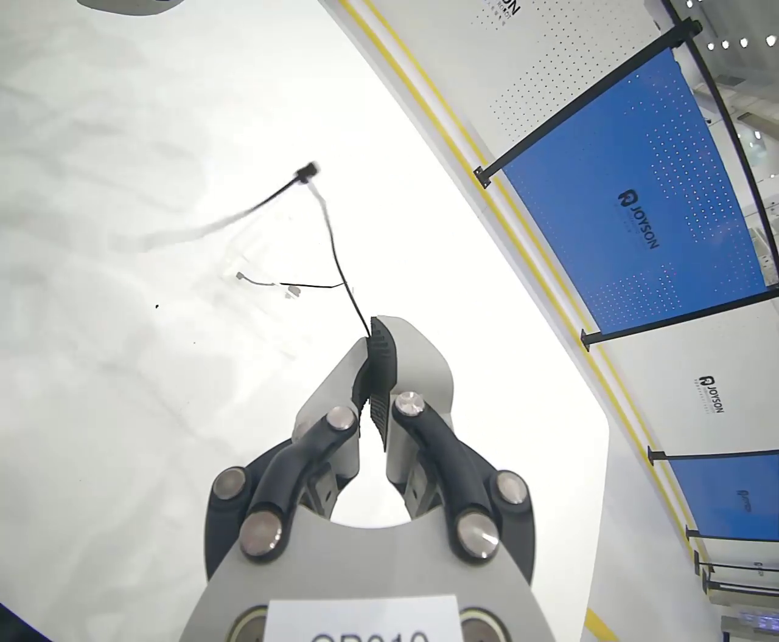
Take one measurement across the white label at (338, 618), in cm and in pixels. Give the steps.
Real size ≈ 3.2 cm
Edge pixels: (268, 618), (459, 618)
Size in the image = 459 − 268 = 191 px
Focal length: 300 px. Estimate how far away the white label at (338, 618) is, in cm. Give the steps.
Distance = focal length × real size ÷ size in the image = 300 × 3.2 ÷ 191 = 5.0 cm
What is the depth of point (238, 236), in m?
0.235
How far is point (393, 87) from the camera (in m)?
1.626
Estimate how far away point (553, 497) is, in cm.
39.2
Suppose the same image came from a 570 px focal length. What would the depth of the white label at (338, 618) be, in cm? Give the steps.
Distance = focal length × real size ÷ size in the image = 570 × 3.2 ÷ 191 = 9.5 cm
